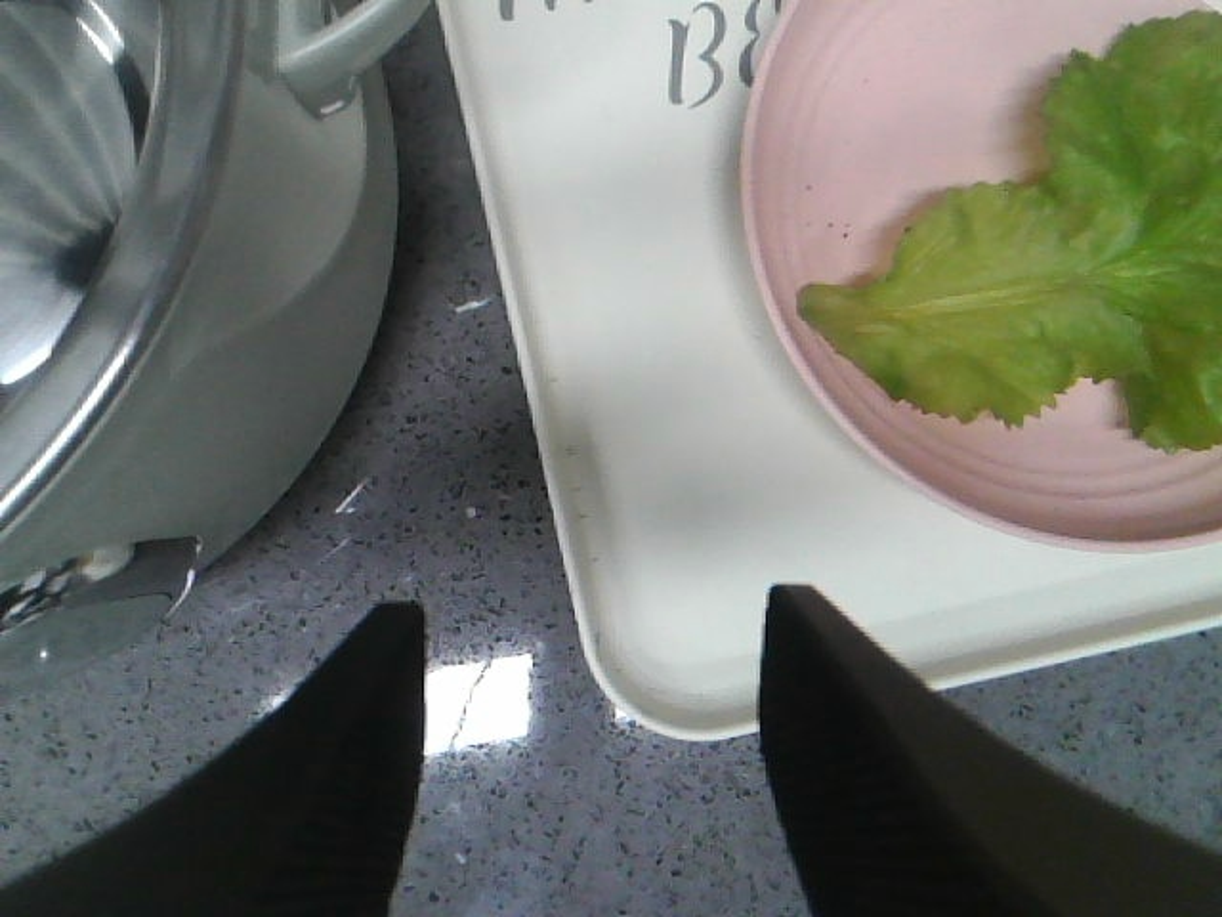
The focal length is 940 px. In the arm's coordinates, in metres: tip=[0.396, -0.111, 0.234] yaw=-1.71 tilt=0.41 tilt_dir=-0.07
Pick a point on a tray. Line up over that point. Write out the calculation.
Tray: at (707, 486)
Going straight down, the gripper lands at: (585, 545)
Offset right in the picture ≈ 0.034 m
Offset up in the picture ≈ 0.016 m
Picture right, in the arm's axes = (cos(yaw), sin(yaw)) = (cos(-1.71), sin(-1.71)) = (-0.139, -0.990)
Picture up, in the arm's axes = (-sin(yaw), cos(yaw)) = (0.990, -0.139)
Move = offset right × picture right + offset up × picture up = 0.034 × (-0.139, -0.990) + 0.016 × (0.990, -0.139) = (0.011, -0.036) m
New position = tip + move = (0.396, -0.111) + (0.011, -0.036) = (0.407, -0.147) m
Length of the move = √(0.011² + (-0.036)²) = 0.038 m
Already lined up (within 0.02 m)? 0.038 ≥ 0.02, so no
